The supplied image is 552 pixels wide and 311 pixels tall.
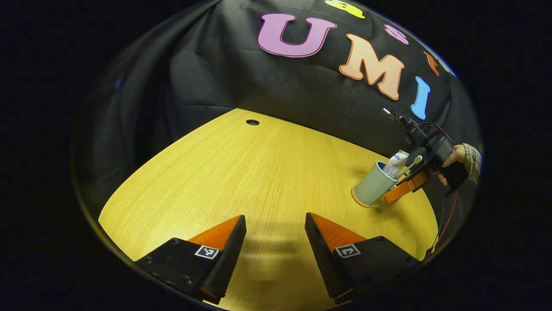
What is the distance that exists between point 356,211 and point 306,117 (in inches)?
18.80

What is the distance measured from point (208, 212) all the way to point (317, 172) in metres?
0.269

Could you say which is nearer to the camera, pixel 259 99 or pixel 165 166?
pixel 165 166

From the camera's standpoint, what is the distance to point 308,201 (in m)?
0.251

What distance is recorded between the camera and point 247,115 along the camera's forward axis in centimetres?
54.9

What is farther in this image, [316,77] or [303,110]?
[303,110]

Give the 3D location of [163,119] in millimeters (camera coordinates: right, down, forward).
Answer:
(-531, -211, 469)

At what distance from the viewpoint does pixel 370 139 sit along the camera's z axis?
581 millimetres

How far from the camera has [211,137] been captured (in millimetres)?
345

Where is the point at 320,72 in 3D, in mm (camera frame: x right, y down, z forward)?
(177, -388, 426)

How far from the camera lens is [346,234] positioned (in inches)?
3.54

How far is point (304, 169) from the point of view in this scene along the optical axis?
13.31 inches

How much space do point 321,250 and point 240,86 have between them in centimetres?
63.4

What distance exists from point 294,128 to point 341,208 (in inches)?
15.91

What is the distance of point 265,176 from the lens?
0.282 metres

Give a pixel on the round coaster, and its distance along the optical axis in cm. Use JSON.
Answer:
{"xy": [357, 201], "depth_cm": 27.1}

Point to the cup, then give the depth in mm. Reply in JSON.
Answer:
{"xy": [373, 185], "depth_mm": 240}

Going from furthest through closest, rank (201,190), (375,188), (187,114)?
(187,114), (375,188), (201,190)

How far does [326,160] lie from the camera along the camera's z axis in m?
0.404
